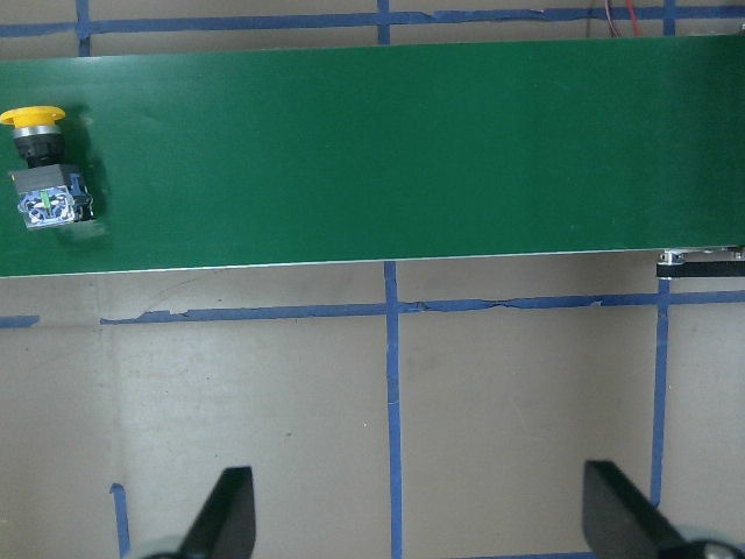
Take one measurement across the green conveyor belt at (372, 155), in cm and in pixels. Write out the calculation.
Physical size ≈ 14.7 cm
Opposite edges: (368, 48), (376, 259)
Size in pixels = √((376 - 368)² + (259 - 48)²) = 211 px
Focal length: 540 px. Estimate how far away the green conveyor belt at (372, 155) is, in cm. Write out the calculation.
Distance from the camera = focal length × physical size / size in pixels = 540 × 14.7 / 211 = 37.6 cm
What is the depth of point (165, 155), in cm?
38.5
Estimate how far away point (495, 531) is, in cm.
49.6
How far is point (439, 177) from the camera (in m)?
0.388
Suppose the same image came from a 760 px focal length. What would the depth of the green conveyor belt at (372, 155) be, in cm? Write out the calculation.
Distance from the camera = focal length × physical size / size in pixels = 760 × 14.7 / 211 = 52.9 cm
